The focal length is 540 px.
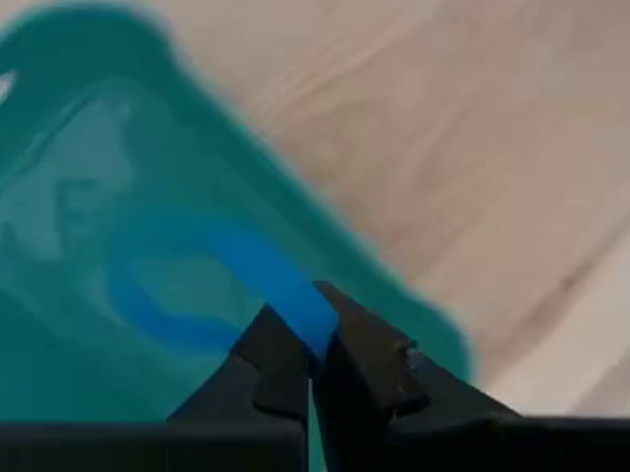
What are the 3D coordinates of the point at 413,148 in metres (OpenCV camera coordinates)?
(0.034, -0.031, 0.198)

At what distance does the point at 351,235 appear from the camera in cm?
19.9

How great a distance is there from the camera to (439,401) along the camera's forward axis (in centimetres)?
6.3

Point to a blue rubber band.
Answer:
(198, 283)

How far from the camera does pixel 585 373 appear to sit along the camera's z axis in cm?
24.0

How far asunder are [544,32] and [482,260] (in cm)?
8.6

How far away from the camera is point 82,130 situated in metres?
0.161

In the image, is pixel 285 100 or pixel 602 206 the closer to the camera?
pixel 285 100

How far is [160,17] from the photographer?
0.544ft

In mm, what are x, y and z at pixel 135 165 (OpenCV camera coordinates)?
(-59, -23, 169)

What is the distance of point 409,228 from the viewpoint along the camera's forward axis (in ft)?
0.671

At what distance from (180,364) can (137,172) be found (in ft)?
0.227

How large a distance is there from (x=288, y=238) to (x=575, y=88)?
0.400 ft

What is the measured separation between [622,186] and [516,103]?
0.059 metres

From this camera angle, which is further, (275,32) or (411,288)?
(411,288)

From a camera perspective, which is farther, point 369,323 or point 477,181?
point 477,181

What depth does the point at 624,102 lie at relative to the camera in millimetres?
218

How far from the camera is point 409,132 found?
0.645 ft
